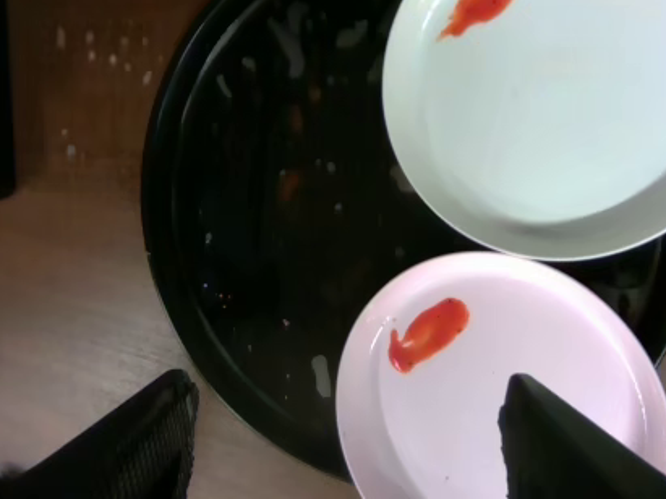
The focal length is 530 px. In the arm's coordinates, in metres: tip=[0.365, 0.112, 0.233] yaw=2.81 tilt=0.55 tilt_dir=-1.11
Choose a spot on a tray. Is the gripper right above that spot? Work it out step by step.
Tray: at (253, 190)
Going straight down, the gripper lands at: (500, 253)
Gap right in the image ≈ -0.178 m
Gap up in the image ≈ 0.031 m
Image right, in the arm's axes = (cos(yaw), sin(yaw)) = (cos(2.81), sin(2.81)) = (-0.946, 0.326)
Image up, in the arm's axes = (-sin(yaw), cos(yaw)) = (-0.326, -0.946)
Move = gap right · image right + gap up · image up = -0.178 · (-0.946, 0.326) + 0.031 · (-0.326, -0.946) = (0.158, -0.087) m
Goal = tip + move = (0.365, 0.112) + (0.158, -0.087) = (0.523, 0.025) m
Length of the move = √(0.158² + (-0.087)²) = 0.180 m
Lined up (within 0.02 m)? 0.180 ≥ 0.02, so no
